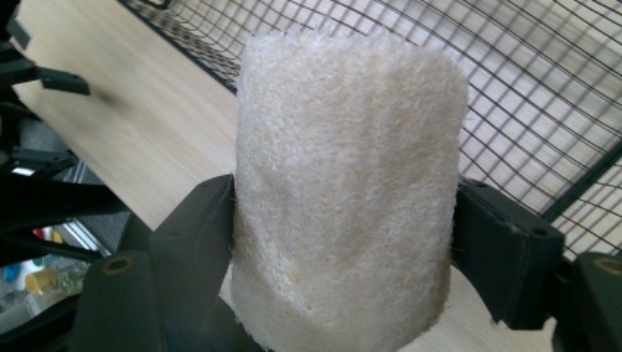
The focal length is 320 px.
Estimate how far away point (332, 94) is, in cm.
6.4
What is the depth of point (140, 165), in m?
0.341
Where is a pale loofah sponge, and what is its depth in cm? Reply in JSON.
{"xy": [352, 101], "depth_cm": 6.4}
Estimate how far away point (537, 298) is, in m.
0.068
